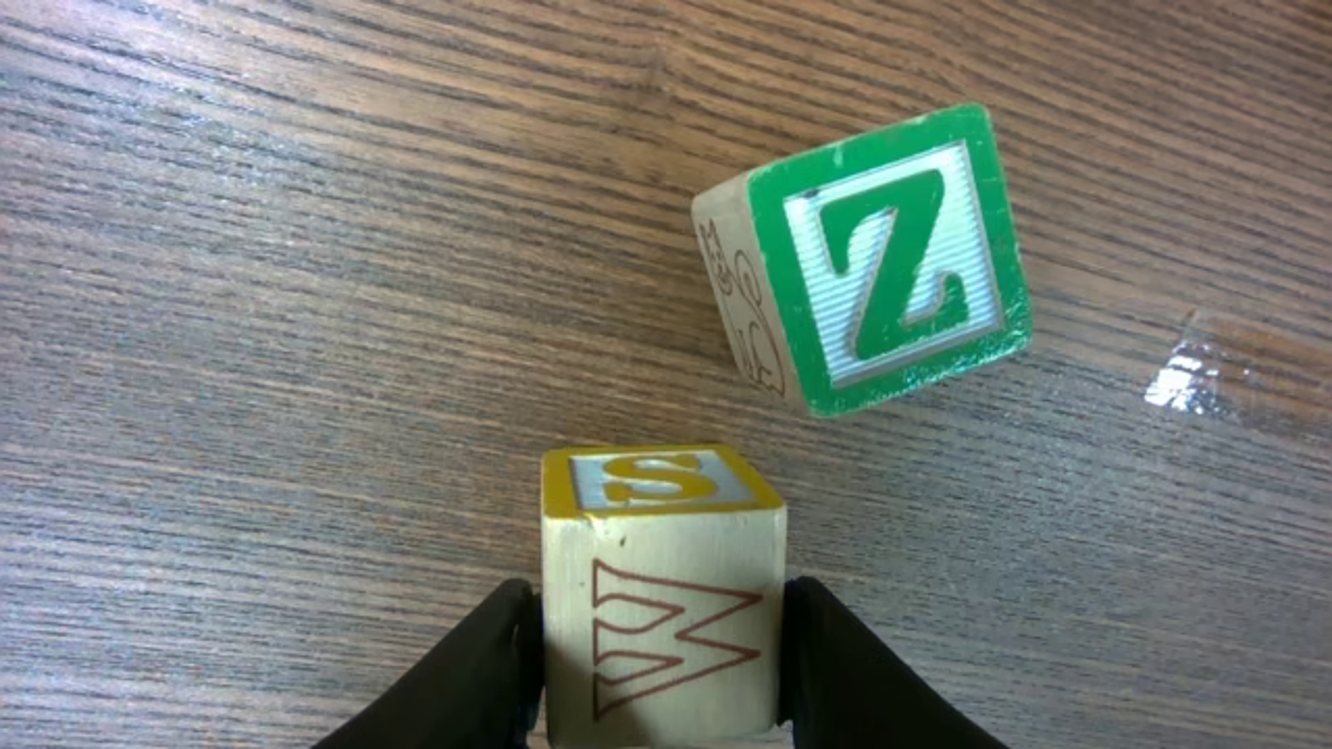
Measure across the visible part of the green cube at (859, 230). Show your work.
Real size: about 3.0 cm
Opposite edges: (833, 145), (908, 390)
Size in pixels = sqrt((908 - 833)^2 + (390 - 145)^2) = 256 px
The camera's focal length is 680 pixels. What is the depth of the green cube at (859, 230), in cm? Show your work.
Depth = focal length * real size / size in pixels = 680 * 3.0 / 256 = 8.0 cm
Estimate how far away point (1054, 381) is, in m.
0.118
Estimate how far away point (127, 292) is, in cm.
9.4
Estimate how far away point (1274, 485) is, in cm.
12.9
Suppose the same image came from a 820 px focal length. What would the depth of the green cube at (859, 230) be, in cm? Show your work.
Depth = focal length * real size / size in pixels = 820 * 3.0 / 256 = 9.6 cm
